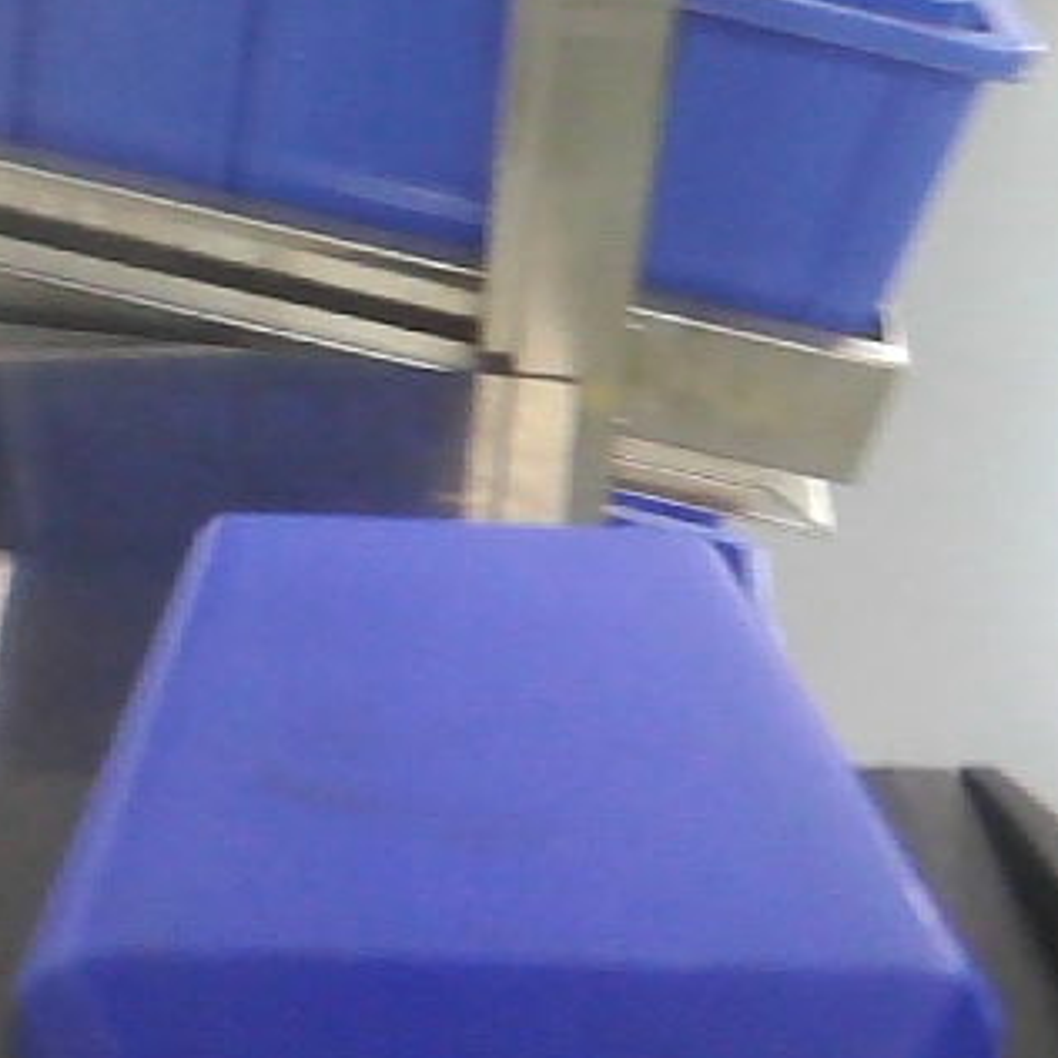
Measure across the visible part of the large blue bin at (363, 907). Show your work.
Actual size ≈ 3.8 cm
Edges: (48, 907), (932, 907)
Size in pixels = 932 − 48 = 884 px
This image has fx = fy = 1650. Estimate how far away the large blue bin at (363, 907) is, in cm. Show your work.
Depth = focal length × actual size ÷ size in pixels = 1650 × 3.8 ÷ 884 = 7.1 cm
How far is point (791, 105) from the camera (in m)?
0.687
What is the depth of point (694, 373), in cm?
72.0
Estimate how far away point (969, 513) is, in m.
2.099
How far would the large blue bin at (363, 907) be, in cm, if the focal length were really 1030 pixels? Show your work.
Depth = focal length × actual size ÷ size in pixels = 1030 × 3.8 ÷ 884 = 4.4 cm
